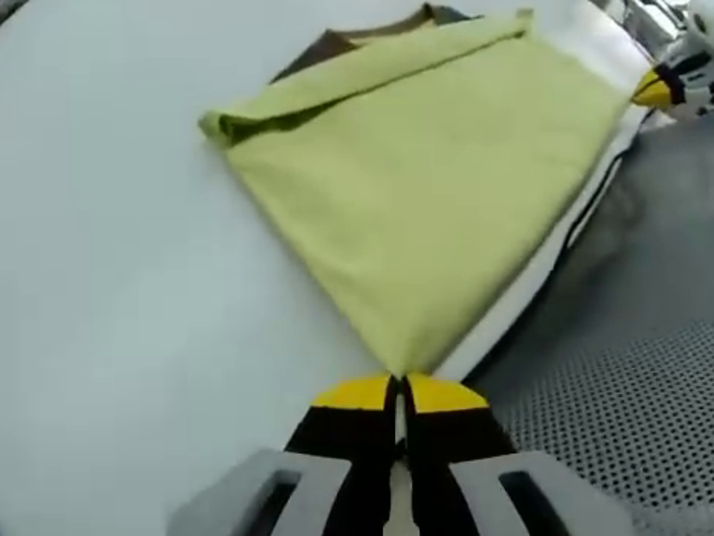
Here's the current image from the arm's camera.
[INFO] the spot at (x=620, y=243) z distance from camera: 7.4 inches.
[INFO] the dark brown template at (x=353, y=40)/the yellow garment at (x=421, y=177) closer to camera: The yellow garment.
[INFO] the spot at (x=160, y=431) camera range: 4.8 inches.
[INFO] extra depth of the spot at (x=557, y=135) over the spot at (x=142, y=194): 1.7 inches.
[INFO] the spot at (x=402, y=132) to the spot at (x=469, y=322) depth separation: 1.2 inches.
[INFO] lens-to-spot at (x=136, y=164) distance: 6.3 inches.
